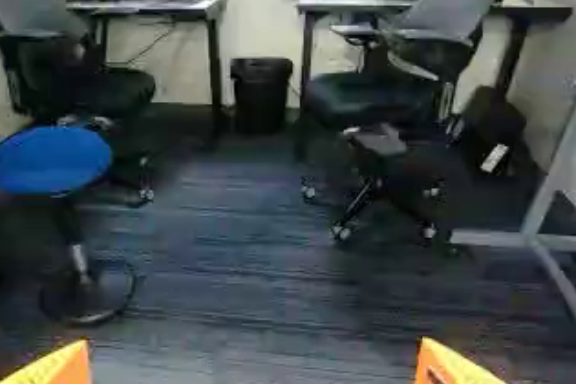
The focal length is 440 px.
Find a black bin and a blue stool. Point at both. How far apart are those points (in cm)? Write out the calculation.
Black bin: at (260, 77), depth ≈ 250.8 cm
Blue stool: at (41, 161), depth ≈ 114.5 cm
Gap across the image ≈ 99.9 cm
Depth gap = 250.8 - 114.5 = 136.3 cm
Straight-line distance = √(gap across the image² + depth gap²) = √(99.9² + 136.3²) = 169.0 cm
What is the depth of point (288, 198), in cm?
205.2
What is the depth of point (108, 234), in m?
1.821
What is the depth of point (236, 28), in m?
2.615
